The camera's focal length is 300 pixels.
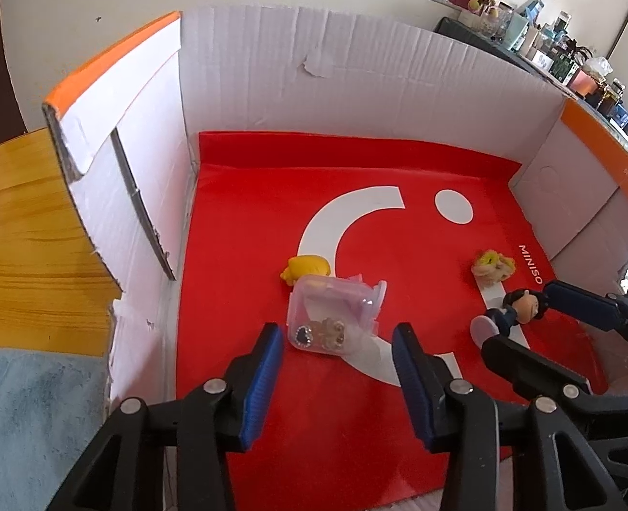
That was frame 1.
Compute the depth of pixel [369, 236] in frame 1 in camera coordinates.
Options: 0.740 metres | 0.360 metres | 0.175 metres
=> 0.175 metres
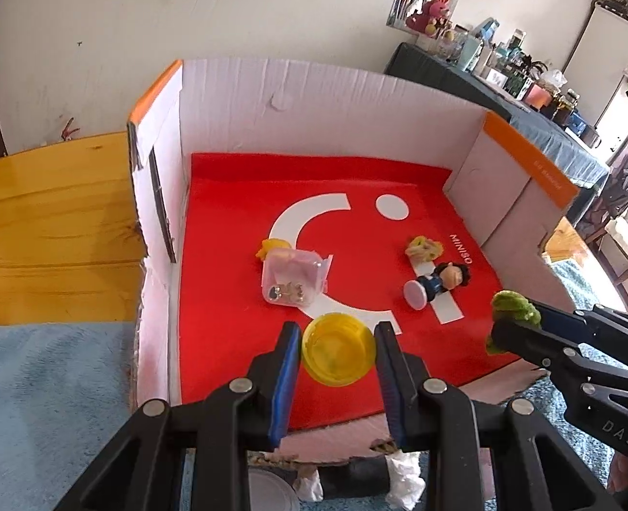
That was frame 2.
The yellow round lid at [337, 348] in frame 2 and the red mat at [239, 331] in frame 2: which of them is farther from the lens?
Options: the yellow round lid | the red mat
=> the red mat
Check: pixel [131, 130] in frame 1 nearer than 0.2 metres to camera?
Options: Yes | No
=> Yes
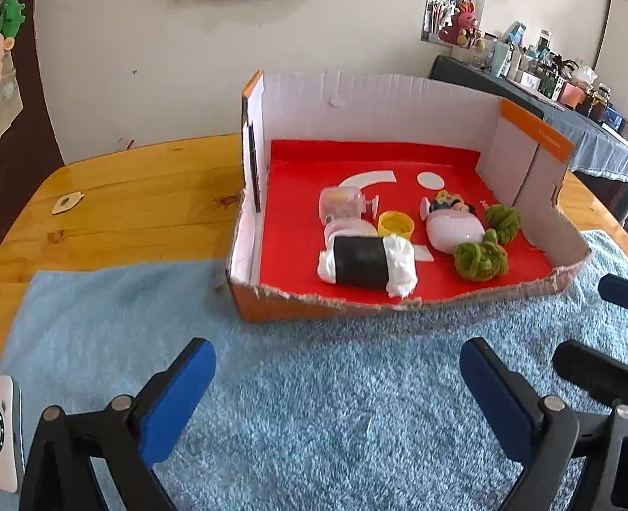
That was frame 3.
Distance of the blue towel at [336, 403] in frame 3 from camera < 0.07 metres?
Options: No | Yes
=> No
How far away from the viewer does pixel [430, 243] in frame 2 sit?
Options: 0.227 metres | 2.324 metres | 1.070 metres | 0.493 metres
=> 0.227 metres
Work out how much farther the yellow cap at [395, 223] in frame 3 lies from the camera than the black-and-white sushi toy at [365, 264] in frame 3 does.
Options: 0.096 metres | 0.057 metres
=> 0.057 metres
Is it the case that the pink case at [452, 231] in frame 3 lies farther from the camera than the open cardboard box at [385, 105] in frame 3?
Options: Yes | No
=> No
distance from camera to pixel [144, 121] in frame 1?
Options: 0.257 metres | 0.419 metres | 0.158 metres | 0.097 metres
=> 0.097 metres
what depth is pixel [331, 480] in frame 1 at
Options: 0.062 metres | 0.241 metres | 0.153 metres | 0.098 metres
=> 0.098 metres
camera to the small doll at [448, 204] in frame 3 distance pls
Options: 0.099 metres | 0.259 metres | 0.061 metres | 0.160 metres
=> 0.259 metres
